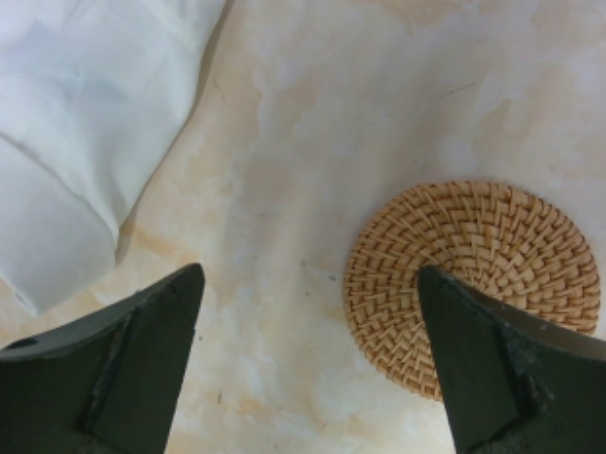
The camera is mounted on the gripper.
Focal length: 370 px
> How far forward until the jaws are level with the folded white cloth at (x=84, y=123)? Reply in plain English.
The remaining forward travel before the fingers are even with the folded white cloth at (x=84, y=123) is 4.9 centimeters.
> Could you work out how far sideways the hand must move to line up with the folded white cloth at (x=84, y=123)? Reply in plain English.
The side-to-side move that centers the gripper on the folded white cloth at (x=84, y=123) is 9.4 centimeters left.
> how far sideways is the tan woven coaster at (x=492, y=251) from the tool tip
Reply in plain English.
The left-right offset of the tan woven coaster at (x=492, y=251) with respect to the end effector is 7.1 centimeters right.
